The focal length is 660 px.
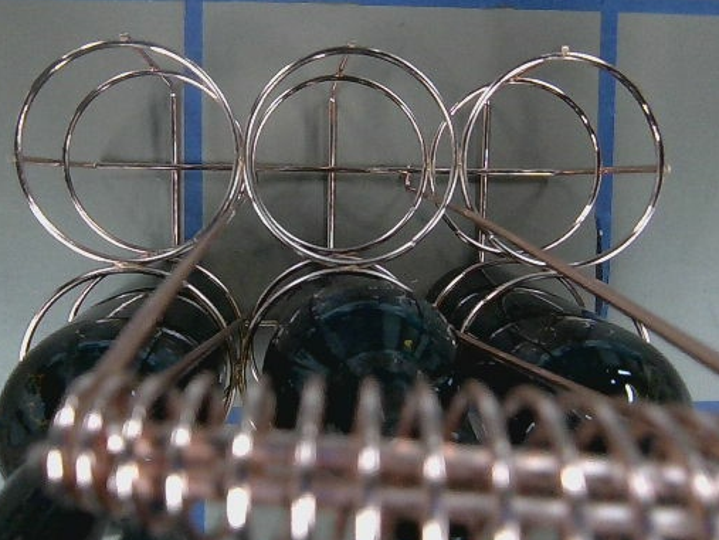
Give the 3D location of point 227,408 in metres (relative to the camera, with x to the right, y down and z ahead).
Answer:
(-0.061, 0.064, 0.302)

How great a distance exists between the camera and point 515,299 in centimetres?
27.4

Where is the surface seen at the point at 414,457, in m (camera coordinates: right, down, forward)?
(0.009, 0.031, 0.111)

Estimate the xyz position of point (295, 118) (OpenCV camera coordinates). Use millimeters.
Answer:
(-36, -85, 362)

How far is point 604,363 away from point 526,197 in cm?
18.3

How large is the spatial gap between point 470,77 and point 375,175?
77 mm

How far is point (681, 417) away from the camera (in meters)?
0.190

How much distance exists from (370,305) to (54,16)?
25.7cm

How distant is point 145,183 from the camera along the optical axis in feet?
1.178

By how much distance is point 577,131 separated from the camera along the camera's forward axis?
1.244ft

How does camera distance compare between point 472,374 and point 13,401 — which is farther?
point 472,374

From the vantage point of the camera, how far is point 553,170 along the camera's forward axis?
0.378m

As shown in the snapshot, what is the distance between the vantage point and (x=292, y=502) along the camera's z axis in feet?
0.378

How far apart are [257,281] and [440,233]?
0.353 feet

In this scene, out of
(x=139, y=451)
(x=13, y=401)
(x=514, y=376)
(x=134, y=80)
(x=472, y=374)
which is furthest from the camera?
(x=134, y=80)

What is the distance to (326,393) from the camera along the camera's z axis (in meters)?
0.210

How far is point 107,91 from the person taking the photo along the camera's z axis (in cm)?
35.2

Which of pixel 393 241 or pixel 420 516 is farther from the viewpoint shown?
pixel 393 241

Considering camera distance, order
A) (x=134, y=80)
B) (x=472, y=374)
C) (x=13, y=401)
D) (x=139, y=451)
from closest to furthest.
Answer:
(x=139, y=451)
(x=13, y=401)
(x=472, y=374)
(x=134, y=80)

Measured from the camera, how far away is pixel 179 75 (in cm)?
30.7

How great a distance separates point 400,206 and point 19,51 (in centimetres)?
22.5

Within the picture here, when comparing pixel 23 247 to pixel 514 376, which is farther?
pixel 23 247
